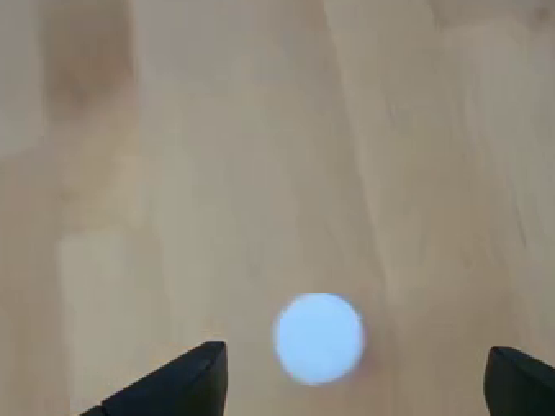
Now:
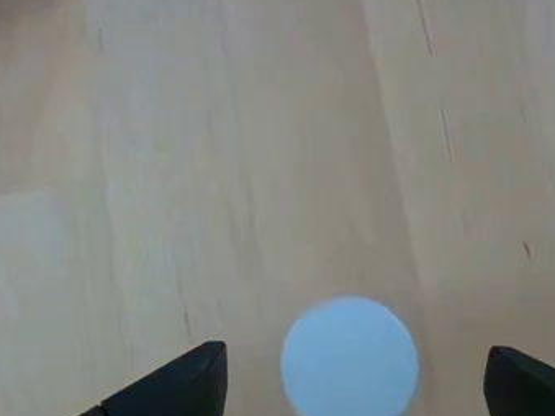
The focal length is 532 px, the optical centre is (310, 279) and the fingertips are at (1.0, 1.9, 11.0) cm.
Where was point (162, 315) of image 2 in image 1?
[192, 321]
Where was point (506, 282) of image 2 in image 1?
[453, 287]
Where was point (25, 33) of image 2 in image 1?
[97, 113]
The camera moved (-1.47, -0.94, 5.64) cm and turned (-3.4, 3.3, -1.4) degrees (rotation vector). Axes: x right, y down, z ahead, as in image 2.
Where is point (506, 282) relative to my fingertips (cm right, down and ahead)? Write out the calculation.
Match in image 1: (453, 287)
Lens distortion: small
With the camera's turn undone = (453, 287) rotated by (3.4, -3.3, 1.4) degrees = (421, 259)
Parallax in x = 421 - 506 = -85 px
Pixels from centre = 421 - 310 = 111 px
Depth = (focal length * move right - pixels from centre * move ahead) / parallax = (532 * (-1.47) - 111 * 5.64) / (-85) = (-782.04 - 626.04) / (-85) = -1408.08 / (-85) = 16.6 cm
Right of the camera = (x - centre x) * depth / focal length = (506 - 310) * 16.6 / 532 = 6.1 cm
Down from the camera = (y - centre y) * depth / focal length = (282 - 279) * 16.6 / 532 = 0.1 cm
From the fingertips = (right, down, depth) - fingertips = (6.1, 0.1, 16.6) - (1.0, 1.9, 11.0) = (5.1, -1.8, 5.6) cm
Between the fingers? no
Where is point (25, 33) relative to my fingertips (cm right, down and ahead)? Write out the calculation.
Match in image 1: (97, 113)
Lens distortion: small
With the camera's turn undone = (97, 113) rotated by (3.4, -3.3, 1.4) degrees = (60, 67)
Parallax in x = 60 - 25 = 35 px
Pixels from centre = 60 - 310 = -250 px
Depth = (focal length * move right - pixels from centre * move ahead) / parallax = (532 * (-1.47) - (-250) * 5.64) / 35 = (-782.04 - (-1410)) / 35 = 627.96 / 35 = 17.9 cm
Right of the camera ≈ -9.7 cm
Down from the camera ≈ -8.4 cm
From the fingertips = (right, down, depth) - fingertips = (-9.7, -8.4, 17.9) - (1.0, 1.9, 11.0) = (-10.7, -10.3, 6.9) cm
Between the fingers? no
